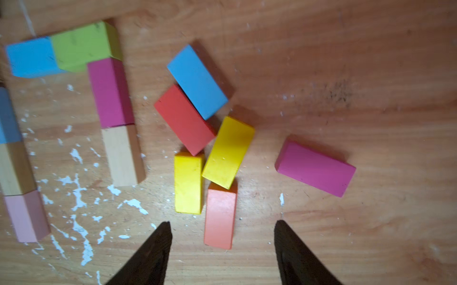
> Can the hand, opened 0.01 m, get around the red block located at [184, 119]?
no
> From end to end, how long is the blue block located at [197, 81]?
approximately 0.060 m
> Please tell me how long the red block located at [184, 119] is.
approximately 0.060 m
> Measured side to side, is the blue block located at [197, 81] larger than 0.05 m?
no
> Before I pick it up, is the orange block located at [220, 237] wider than 0.05 m?
no
> Compare the depth of the loose magenta block located at [315, 168] and the orange block located at [220, 237]; which is closer to the camera?
the loose magenta block
> Checking: how far is the red block located at [184, 119] from the orange block located at [220, 237]?
approximately 0.120 m
> Looking at this photo, what's the depth of the blue block located at [197, 81]?
approximately 0.147 m
